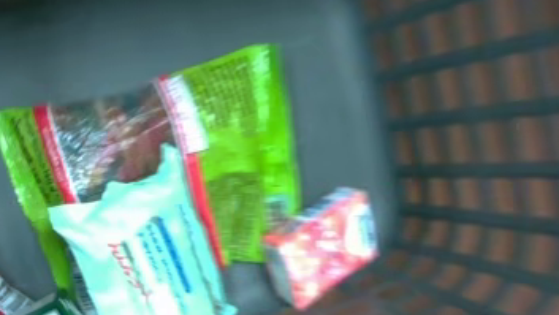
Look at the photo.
Question: Where along the depth axis is the spot at (266, 190), counting from the camera? (in inches) Round it. Reply in plain English.
Answer: I'd say 13 inches.

Question: Tell me the distance from the viewpoint to the spot at (428, 132). (in inches) Round it. Reply in plain English.
Answer: 14 inches or so.

Question: From this vantage point, how far off is the spot at (505, 171)? (in inches) Round it. Reply in plain English.
Answer: 12 inches, roughly.

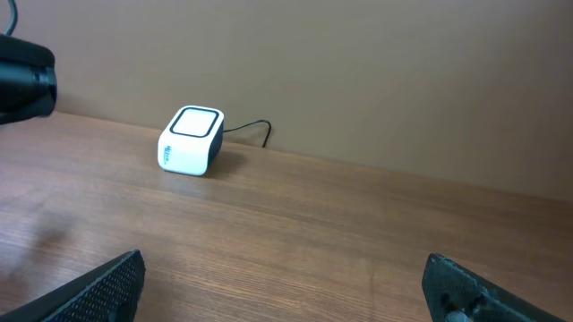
Question: Where along the depth axis is the spot at (120, 242), counting from the camera? (in inches) Round it. Reply in plain English.
Answer: I'd say 13 inches.

Question: Tell me the distance from the viewpoint to the spot at (198, 248). (in inches) Round it. Reply in plain English.
Answer: 14 inches or so.

Question: From this vantage point, how far off is the spot at (162, 182)? (in inches) Round it. Reply in plain English.
Answer: 18 inches, roughly.

